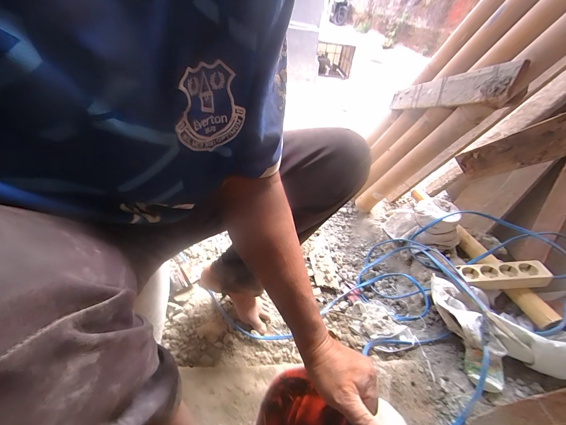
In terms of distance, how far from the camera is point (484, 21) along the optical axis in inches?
25.28

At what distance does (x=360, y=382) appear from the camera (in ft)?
0.997

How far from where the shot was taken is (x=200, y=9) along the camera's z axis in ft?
0.584

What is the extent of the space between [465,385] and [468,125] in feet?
2.003

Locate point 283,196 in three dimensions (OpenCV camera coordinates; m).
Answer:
(0.000, -0.022, 0.343)

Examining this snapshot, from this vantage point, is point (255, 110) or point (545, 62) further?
point (545, 62)

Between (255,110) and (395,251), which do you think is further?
(395,251)

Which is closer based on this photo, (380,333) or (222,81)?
(222,81)

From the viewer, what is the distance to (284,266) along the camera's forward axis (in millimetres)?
330

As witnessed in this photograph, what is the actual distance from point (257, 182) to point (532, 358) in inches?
25.06

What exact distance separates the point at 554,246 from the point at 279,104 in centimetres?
78.4

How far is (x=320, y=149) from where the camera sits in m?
0.443

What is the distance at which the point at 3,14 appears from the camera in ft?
0.360

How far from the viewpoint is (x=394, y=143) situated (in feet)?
2.844

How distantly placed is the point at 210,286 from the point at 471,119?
0.802 m

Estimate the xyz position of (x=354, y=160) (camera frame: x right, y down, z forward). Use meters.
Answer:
(0.125, -0.092, 0.433)

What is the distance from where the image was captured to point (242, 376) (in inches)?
20.02

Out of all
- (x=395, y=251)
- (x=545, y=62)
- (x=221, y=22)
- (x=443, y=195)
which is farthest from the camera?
(x=443, y=195)

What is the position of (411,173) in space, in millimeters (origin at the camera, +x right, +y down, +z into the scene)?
(415, -126, 804)

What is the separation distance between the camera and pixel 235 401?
472mm

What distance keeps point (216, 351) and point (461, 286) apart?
24.32 inches

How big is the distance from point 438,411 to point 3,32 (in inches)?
29.55

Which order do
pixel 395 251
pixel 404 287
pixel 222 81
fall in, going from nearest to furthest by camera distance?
pixel 222 81, pixel 404 287, pixel 395 251
